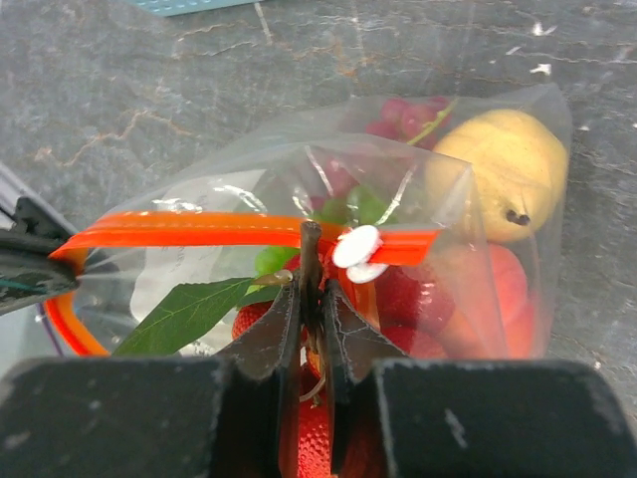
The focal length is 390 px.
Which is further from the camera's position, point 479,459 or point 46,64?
point 46,64

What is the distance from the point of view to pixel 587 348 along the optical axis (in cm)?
25.6

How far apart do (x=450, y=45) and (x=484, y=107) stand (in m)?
0.05

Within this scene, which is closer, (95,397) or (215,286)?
(95,397)

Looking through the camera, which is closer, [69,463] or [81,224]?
[69,463]

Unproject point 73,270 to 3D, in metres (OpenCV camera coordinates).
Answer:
(-0.082, 0.010, 0.129)

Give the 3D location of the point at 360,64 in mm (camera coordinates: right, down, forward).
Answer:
(33, -135, 297)

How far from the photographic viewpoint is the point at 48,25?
447 mm

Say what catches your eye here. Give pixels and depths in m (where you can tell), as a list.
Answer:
- green leaf (184,314): 0.133 m
- white slider (356,246): 0.126 m
- yellow fruit (503,171)
- red-orange zipper (199,229): 0.122 m
- brown stem (311,254): 0.122 m

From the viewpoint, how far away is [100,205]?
17.62 inches

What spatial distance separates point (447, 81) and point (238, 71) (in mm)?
181

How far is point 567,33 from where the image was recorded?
0.24 meters

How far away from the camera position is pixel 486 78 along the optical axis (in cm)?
26.1

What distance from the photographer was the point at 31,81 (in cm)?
47.4

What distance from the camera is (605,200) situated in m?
0.24

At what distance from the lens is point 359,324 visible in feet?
0.33

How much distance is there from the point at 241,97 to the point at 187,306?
261mm

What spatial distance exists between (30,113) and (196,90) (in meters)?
0.27
